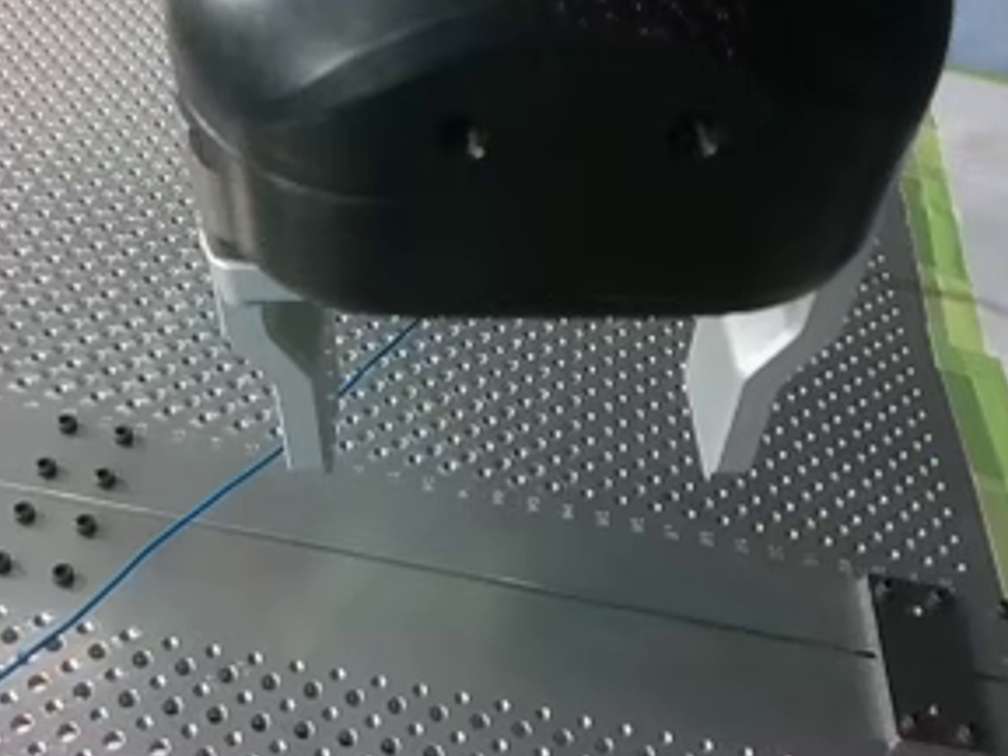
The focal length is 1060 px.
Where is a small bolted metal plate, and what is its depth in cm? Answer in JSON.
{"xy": [936, 705], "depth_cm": 54.5}
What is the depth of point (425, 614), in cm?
53.4
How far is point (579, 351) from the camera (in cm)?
68.1
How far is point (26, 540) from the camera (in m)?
0.522
